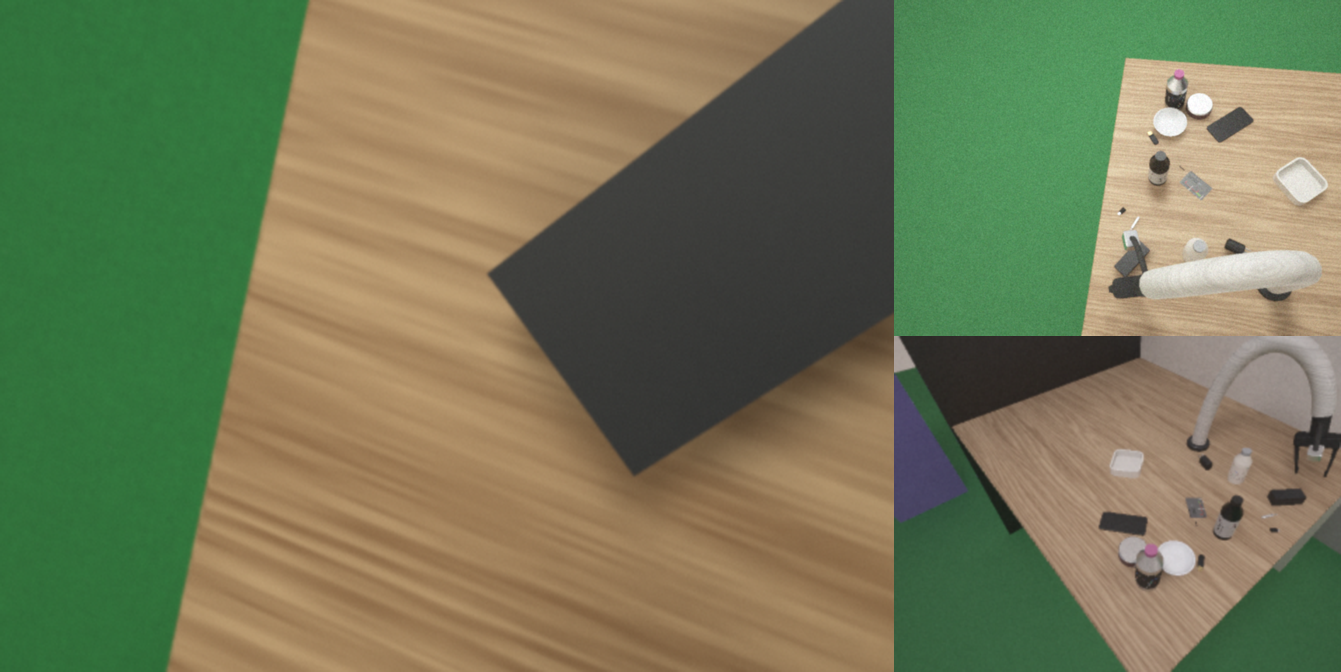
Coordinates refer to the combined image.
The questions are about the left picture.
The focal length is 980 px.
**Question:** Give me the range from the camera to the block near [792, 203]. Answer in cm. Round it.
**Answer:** 15 centimetres

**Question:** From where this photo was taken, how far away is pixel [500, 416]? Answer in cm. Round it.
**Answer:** 20 centimetres

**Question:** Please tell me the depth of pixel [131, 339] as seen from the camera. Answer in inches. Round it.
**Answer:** 50 inches

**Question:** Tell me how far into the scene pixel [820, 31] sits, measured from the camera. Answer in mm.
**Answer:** 141 millimetres

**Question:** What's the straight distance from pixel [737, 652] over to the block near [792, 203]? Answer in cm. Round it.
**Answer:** 10 centimetres

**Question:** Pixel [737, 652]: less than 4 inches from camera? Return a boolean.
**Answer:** False

